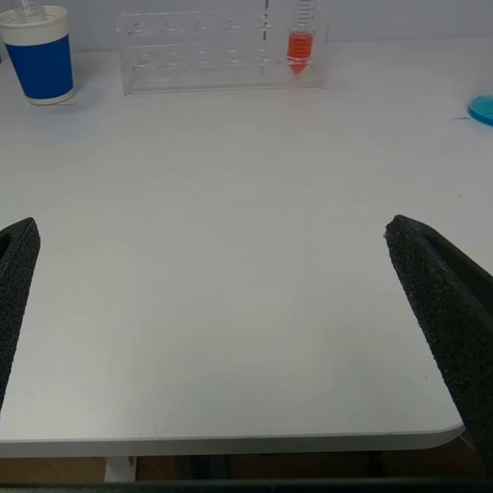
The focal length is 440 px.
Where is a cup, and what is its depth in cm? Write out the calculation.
Position in the image: (37, 36)
Opposite edges: (11, 60), (70, 52)
Size in the image = √((70 − 11)² + (60 − 52)²) = 60 px
Physical size ≈ 6.6 cm
Depth = focal length × physical size / size in the image = 440 × 6.6 / 60 = 48.4 cm
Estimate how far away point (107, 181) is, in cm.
39.5
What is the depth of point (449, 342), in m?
0.09
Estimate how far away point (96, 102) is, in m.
0.53
